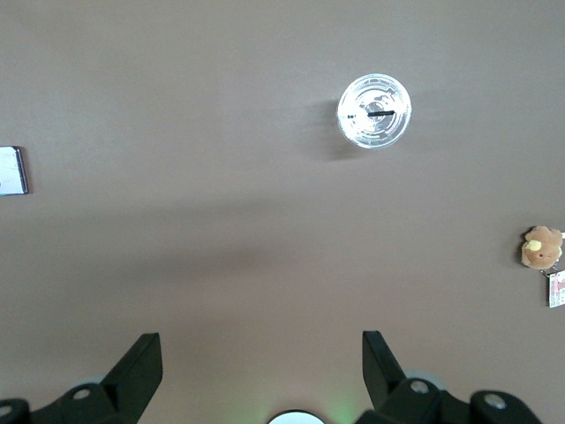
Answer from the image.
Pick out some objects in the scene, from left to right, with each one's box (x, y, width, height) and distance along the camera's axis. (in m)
- smartphone: [0, 146, 28, 50]; 0.609 m
- clear plastic cup: [336, 73, 75, 75]; 0.456 m
- brown plush keychain: [522, 226, 41, 44]; 0.589 m

